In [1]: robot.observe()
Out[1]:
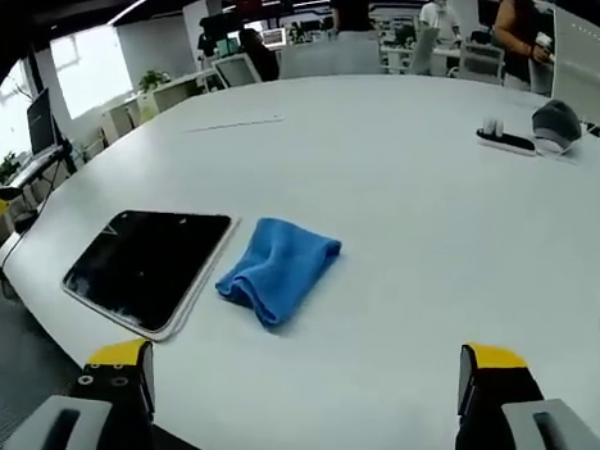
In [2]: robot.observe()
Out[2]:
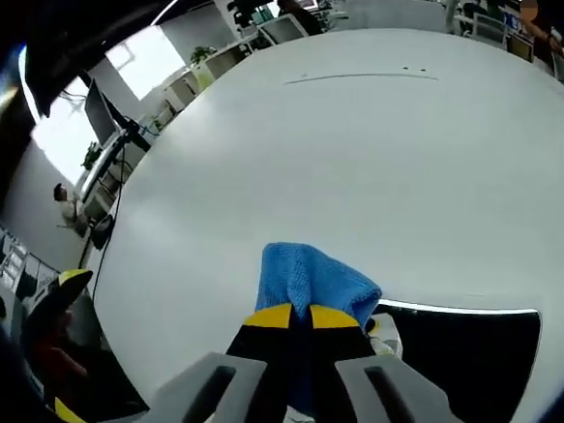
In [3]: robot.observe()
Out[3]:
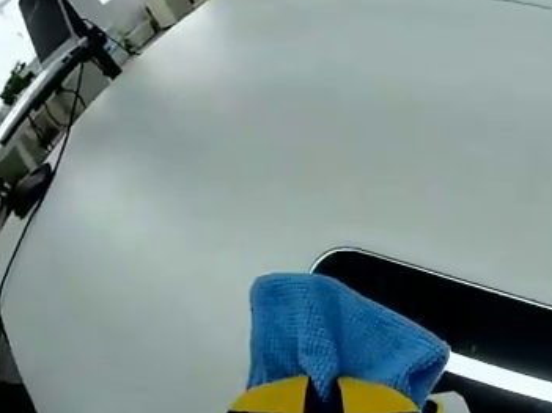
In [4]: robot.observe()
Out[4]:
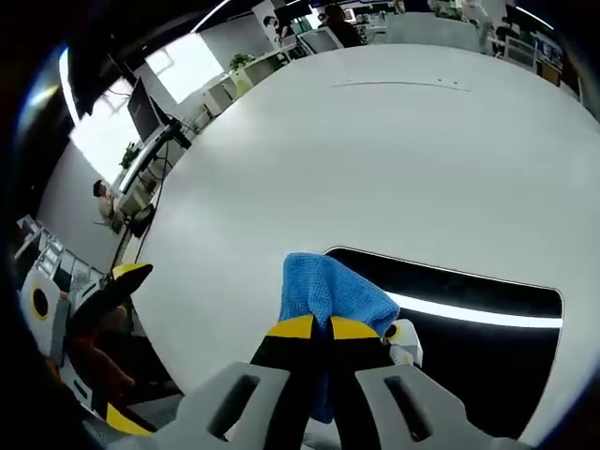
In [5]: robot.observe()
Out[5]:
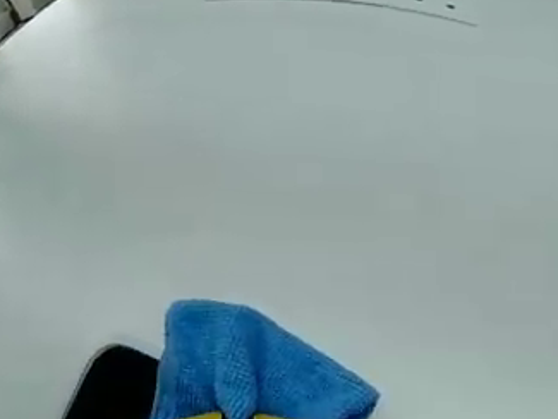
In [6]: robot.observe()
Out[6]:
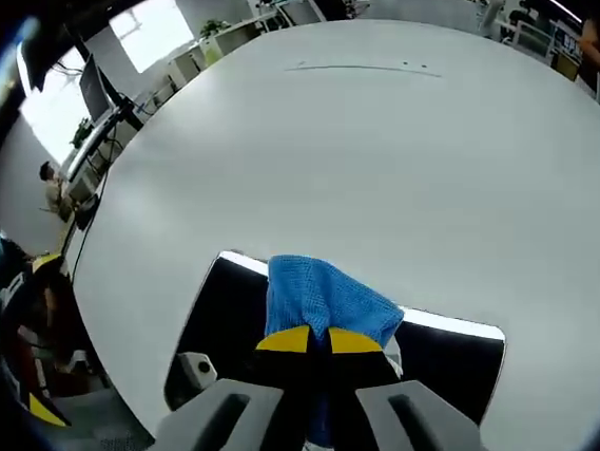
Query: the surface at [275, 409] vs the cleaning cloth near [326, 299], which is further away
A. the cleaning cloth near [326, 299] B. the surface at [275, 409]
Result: A
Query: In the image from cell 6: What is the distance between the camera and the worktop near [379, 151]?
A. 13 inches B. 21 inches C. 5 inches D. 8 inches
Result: D
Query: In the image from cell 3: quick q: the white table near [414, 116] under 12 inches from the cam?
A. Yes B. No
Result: A
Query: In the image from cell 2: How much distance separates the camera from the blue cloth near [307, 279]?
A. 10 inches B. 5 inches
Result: B
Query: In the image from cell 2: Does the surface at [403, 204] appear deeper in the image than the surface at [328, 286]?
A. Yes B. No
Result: A
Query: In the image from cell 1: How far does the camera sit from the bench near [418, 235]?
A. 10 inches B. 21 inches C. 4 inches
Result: A
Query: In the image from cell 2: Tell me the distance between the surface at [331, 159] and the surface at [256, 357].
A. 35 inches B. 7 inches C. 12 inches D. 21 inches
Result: B
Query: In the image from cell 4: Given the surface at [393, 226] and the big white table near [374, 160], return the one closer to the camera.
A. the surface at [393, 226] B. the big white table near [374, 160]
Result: A
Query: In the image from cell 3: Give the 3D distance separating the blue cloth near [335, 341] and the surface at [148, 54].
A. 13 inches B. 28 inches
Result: B
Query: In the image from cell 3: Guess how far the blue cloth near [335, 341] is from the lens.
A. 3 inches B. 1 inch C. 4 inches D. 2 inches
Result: C
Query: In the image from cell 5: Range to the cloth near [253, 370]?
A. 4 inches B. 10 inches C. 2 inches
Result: A
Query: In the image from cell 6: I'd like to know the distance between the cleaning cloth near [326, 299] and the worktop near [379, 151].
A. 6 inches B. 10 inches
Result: A
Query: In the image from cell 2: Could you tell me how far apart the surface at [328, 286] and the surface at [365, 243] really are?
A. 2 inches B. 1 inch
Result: A
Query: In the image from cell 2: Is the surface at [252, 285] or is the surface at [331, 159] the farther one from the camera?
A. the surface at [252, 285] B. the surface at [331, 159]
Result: B
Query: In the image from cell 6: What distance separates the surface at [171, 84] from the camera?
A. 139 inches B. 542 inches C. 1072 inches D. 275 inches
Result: A
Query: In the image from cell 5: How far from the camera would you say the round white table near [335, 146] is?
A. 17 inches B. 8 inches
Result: B
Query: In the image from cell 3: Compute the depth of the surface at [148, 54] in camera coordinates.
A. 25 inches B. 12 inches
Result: A
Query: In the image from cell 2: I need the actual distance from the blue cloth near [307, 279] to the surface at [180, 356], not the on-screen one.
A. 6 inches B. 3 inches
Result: A
